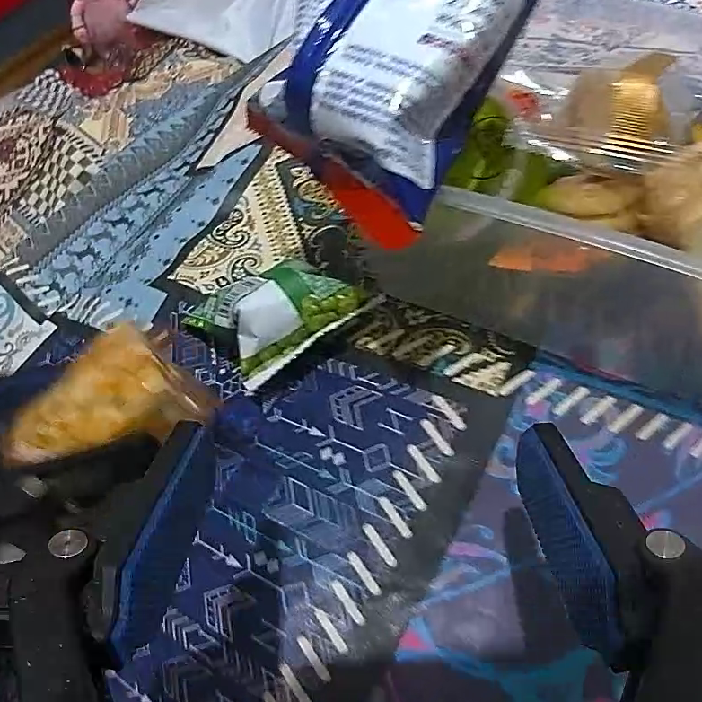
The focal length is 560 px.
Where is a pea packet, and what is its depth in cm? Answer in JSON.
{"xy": [281, 311], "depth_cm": 18.8}
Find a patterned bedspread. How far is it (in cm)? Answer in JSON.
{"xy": [366, 583], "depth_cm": 14.7}
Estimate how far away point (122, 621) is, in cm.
6.3
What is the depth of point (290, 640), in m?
0.14
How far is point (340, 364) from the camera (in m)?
0.20
